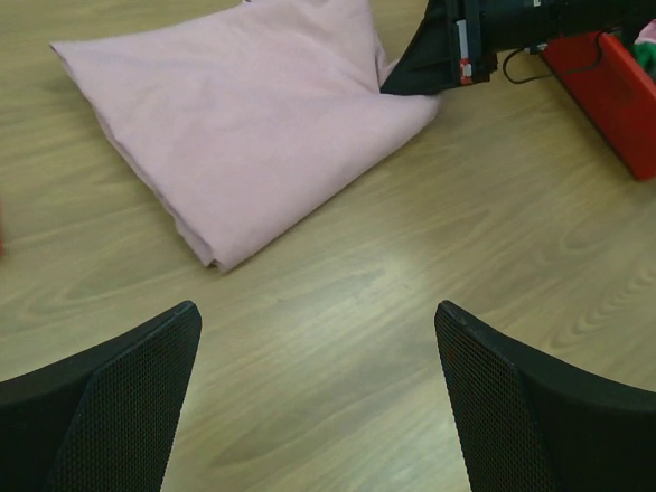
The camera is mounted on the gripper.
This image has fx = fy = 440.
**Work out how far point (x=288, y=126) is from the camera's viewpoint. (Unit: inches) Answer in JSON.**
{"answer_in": 15}

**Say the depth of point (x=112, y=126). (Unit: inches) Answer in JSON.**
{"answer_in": 13}

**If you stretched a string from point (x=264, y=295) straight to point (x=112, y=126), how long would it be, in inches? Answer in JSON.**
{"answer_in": 7}

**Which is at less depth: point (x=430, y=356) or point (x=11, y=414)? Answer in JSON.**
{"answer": "point (x=11, y=414)"}

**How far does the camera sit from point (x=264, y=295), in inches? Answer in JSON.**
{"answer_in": 13}

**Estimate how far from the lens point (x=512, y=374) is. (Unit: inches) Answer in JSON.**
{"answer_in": 3}

